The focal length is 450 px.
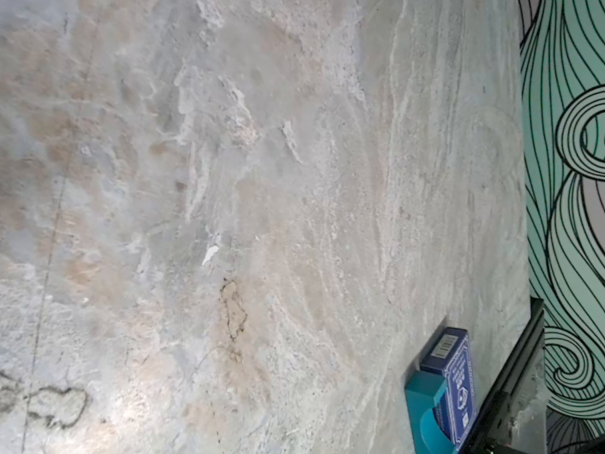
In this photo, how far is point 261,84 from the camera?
0.232 metres

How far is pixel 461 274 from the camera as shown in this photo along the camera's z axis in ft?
1.519

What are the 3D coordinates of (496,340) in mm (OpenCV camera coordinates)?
(226, 127, 557)

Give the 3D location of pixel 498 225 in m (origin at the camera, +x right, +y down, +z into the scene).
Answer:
(0.223, 0.000, 0.550)

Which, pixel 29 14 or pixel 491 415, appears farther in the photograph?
pixel 491 415

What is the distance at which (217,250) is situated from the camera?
21.0 centimetres

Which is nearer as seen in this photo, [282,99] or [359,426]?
[282,99]

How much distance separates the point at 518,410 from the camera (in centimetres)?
61.1

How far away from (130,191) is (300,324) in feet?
0.420

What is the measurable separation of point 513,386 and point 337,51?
504 millimetres

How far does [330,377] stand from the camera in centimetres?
28.6

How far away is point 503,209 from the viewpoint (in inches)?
22.24

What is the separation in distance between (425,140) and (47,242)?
0.314m

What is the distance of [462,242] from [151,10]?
368mm

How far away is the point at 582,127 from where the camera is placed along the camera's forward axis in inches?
25.17

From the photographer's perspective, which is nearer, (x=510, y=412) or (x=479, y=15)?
(x=479, y=15)

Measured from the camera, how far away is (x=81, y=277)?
0.157m

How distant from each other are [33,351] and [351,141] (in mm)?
218

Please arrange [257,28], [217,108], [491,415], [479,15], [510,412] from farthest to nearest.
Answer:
[510,412]
[491,415]
[479,15]
[257,28]
[217,108]

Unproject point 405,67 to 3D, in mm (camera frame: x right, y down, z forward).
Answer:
(75, -112, 356)

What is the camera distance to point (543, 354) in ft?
2.423

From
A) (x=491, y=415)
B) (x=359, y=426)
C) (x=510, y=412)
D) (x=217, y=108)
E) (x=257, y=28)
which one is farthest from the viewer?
(x=510, y=412)

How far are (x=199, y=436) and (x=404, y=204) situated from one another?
230 mm
